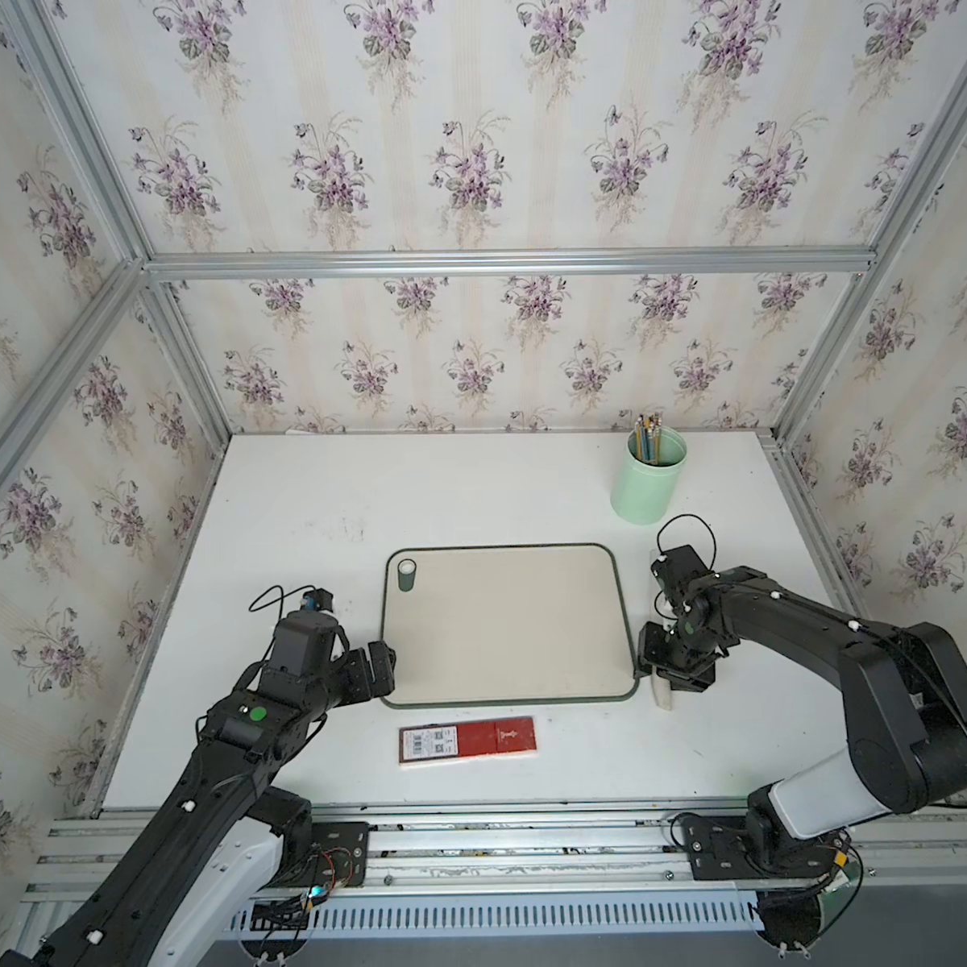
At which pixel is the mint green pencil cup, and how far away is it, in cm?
(645, 487), 102.8 cm
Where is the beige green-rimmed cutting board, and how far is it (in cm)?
(497, 624), 94.5 cm
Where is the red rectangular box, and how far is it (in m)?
(487, 737), 0.826 m
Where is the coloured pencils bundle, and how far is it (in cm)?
(647, 429), 99.4 cm
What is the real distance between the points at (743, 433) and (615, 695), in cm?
67.5
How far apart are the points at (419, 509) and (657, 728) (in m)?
0.545
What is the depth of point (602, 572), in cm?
100.9
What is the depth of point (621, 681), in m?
0.885
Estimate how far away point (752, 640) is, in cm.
62.5
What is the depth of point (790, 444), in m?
1.271
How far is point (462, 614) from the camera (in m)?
0.953
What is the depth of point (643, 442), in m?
1.007
